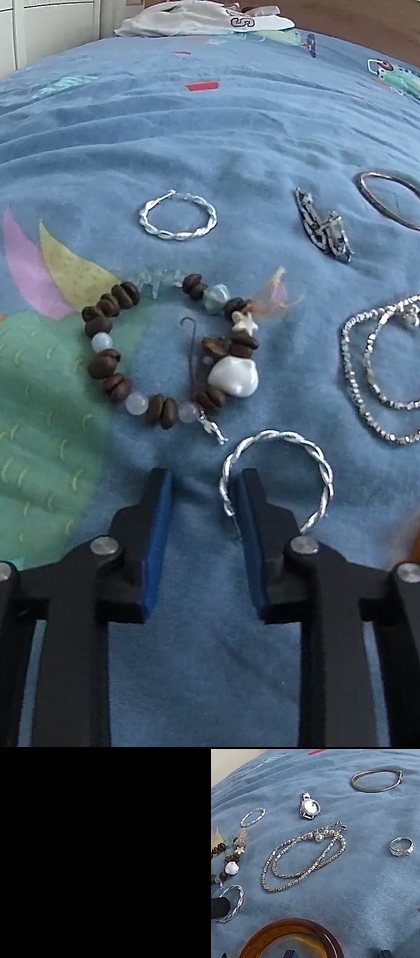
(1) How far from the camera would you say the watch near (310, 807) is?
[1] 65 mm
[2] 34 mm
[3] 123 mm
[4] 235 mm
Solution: [4]
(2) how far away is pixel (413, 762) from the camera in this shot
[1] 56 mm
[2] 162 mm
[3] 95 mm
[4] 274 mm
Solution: [4]
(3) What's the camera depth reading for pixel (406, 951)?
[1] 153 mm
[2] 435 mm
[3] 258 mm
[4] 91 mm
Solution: [4]
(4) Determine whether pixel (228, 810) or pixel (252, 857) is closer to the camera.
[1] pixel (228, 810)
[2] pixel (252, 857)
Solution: [2]
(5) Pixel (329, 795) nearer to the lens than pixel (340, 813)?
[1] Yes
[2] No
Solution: [2]
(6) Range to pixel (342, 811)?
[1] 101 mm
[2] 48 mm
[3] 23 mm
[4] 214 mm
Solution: [4]
